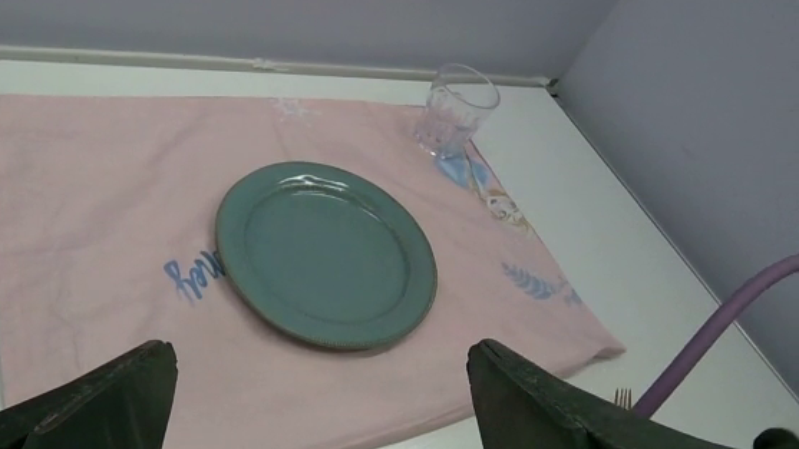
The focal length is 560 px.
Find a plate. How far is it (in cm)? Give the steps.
Pixel: (322, 250)
Opposite edges: (221, 204), (429, 308)
Span in pixels = sqrt((429 - 221)^2 + (308 - 204)^2) = 233 px
Real span: about 21.8 cm
Distance = focal length * real span / span in pixels = 560 * 21.8 / 233 = 52.4 cm
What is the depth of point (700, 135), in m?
0.791
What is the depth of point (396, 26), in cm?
75.3
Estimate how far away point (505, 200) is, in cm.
70.4
